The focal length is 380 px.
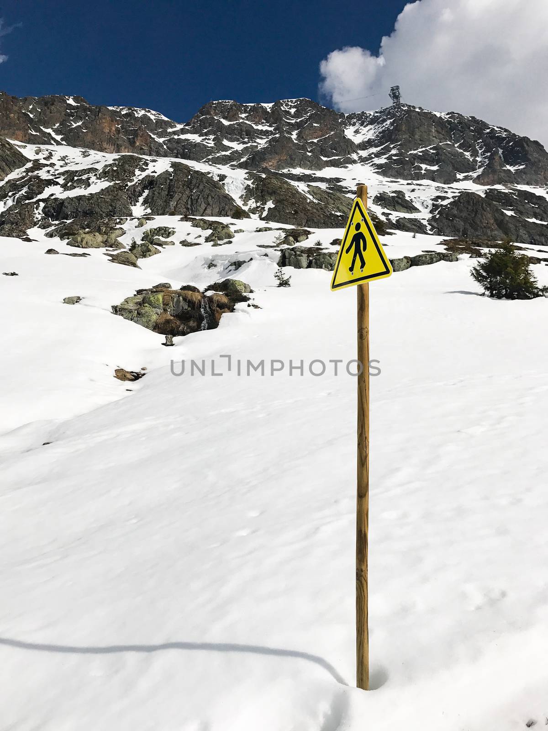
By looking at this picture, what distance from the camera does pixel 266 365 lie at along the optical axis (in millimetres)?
14867

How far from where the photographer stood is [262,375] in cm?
1363

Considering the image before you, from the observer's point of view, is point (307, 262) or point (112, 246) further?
point (112, 246)

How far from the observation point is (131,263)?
41938 millimetres

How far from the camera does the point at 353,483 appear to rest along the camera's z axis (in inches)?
202

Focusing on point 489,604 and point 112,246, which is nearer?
point 489,604

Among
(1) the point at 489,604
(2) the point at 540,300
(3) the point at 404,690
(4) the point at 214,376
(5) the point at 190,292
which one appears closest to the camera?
(3) the point at 404,690

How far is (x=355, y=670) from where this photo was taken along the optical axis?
257 centimetres

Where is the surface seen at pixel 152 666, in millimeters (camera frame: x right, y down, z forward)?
(-890, 2211, 2807)

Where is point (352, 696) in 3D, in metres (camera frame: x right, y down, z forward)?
(0.48, 2.02, 2.34)

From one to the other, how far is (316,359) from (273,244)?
35113mm

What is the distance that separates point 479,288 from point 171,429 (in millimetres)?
28570

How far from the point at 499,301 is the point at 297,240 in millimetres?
29043

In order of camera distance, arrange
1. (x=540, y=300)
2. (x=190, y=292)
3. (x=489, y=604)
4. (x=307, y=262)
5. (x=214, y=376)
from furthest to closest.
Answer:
(x=307, y=262) → (x=190, y=292) → (x=540, y=300) → (x=214, y=376) → (x=489, y=604)

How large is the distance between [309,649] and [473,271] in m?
33.5

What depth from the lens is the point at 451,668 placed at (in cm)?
240

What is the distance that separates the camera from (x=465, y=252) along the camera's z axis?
1588 inches

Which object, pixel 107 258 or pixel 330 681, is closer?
pixel 330 681

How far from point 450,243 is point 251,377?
44660 millimetres

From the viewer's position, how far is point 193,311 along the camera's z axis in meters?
25.1

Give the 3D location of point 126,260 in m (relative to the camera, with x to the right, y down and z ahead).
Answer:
(-16.11, -11.46, 41.81)

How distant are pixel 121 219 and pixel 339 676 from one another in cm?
7409

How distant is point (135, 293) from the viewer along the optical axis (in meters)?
25.8
